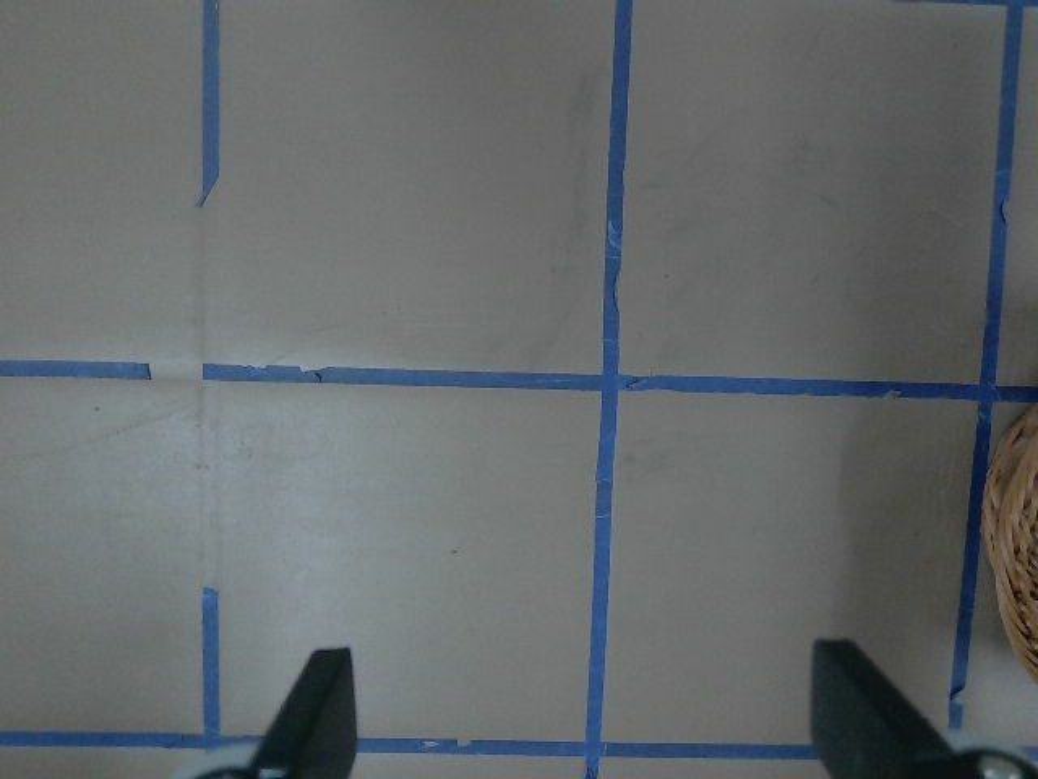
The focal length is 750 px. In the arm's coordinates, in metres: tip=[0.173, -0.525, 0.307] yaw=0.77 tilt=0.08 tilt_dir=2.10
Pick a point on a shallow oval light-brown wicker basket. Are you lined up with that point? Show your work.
Shallow oval light-brown wicker basket: pixel (1011, 490)
Going straight down, the gripper lands at: (534, 467)
Error right in the picture ≈ 0.263 m
Error up in the picture ≈ -0.013 m
Picture right, in the arm's axes = (cos(yaw), sin(yaw)) = (cos(0.77), sin(0.77)) = (0.718, 0.696)
Picture up, in the arm's axes = (-sin(yaw), cos(yaw)) = (-0.696, 0.718)
Move = error right × picture right + error up × picture up = 0.263 × (0.718, 0.696) + (-0.013) × (-0.696, 0.718) = (0.198, 0.174) m
Target = tip + move = (0.173, -0.525) + (0.198, 0.174) = (0.371, -0.351) m
Length of the move = √(0.198² + 0.174²) = 0.264 m
Lined up (within 0.02 m)? 0.264 ≥ 0.02, so no
